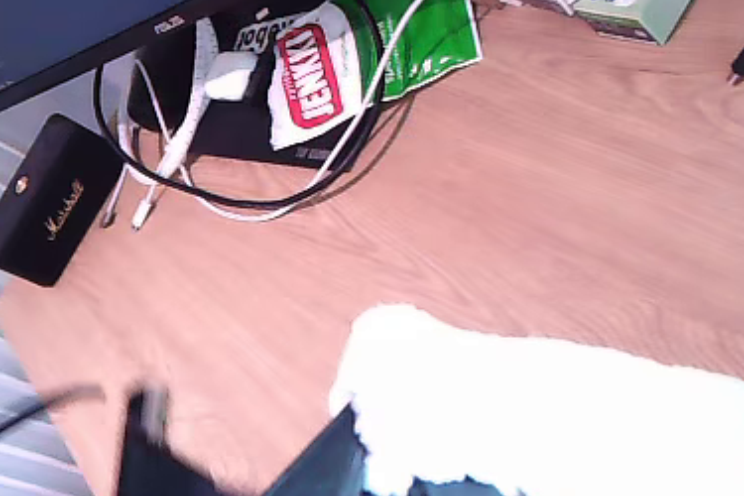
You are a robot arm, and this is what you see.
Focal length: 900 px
### More than 4.2 centimetres wide: is that true of the small black speaker at [50, 203]?
yes

### Next: overall length of the small black speaker at [50, 203]. [centimetres] A rough figure will do. Say it as you would aloud.
sixteen centimetres

